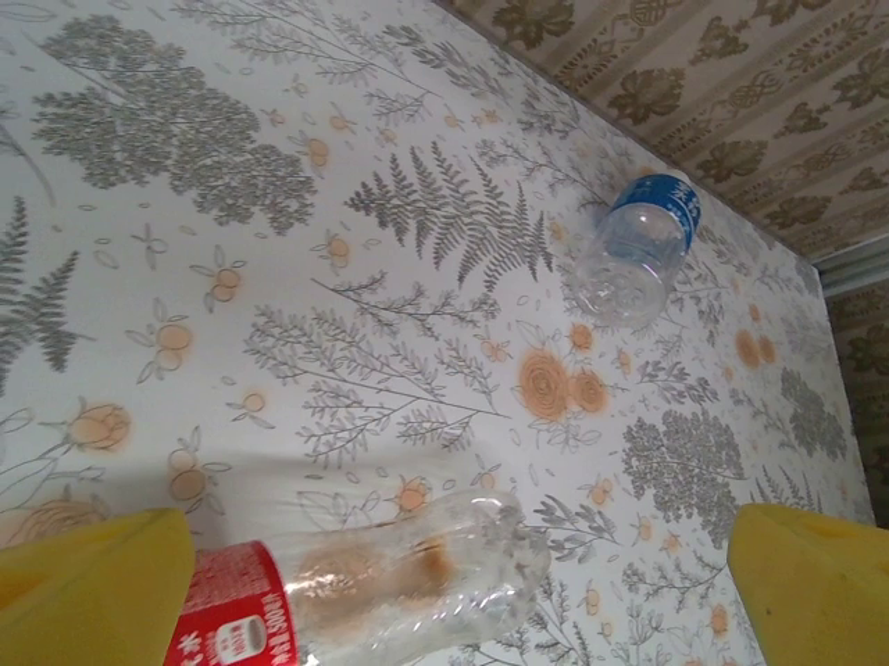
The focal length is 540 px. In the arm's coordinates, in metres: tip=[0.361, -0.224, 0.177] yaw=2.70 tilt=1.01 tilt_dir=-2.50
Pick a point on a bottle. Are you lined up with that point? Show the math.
Bottle: pixel (628, 267)
Going straight down, the gripper lands at: (254, 545)
Offset right in the picture ~ 0.235 m
Offset up in the picture ~ 0.181 m
Picture right, in the arm's axes = (cos(yaw), sin(yaw)) = (cos(2.70), sin(2.70)) = (-0.904, 0.427)
Picture up, in the arm's axes = (-sin(yaw), cos(yaw)) = (-0.427, -0.904)
Move = offset right * picture right + offset up * picture up = 0.235 * (-0.904, 0.427) + 0.181 * (-0.427, -0.904) = (-0.290, -0.063) m
Target = tip + move = (0.361, -0.224) + (-0.290, -0.063) = (0.071, -0.287) m
Length of the move = sqrt((-0.290)**2 + (-0.063)**2) = 0.297 m
Lined up (within 0.02 m)? 0.297 >= 0.02, so no
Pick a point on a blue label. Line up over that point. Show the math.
Blue label: pixel (661, 190)
Going straight down, the gripper lands at: (254, 545)
Offset right in the picture ~ 0.254 m
Offset up in the picture ~ 0.239 m
Picture right, in the arm's axes = (cos(yaw), sin(yaw)) = (cos(2.70), sin(2.70)) = (-0.904, 0.427)
Picture up, in the arm's axes = (-sin(yaw), cos(yaw)) = (-0.427, -0.904)
Move = offset right * picture right + offset up * picture up = 0.254 * (-0.904, 0.427) + 0.239 * (-0.427, -0.904) = (-0.332, -0.108) m
Target = tip + move = (0.361, -0.224) + (-0.332, -0.108) = (0.029, -0.332) m
Length of the move = sqrt((-0.332)**2 + (-0.108)**2) = 0.349 m
Lined up before the move (within 0.02 m)? 0.349 >= 0.02, so no
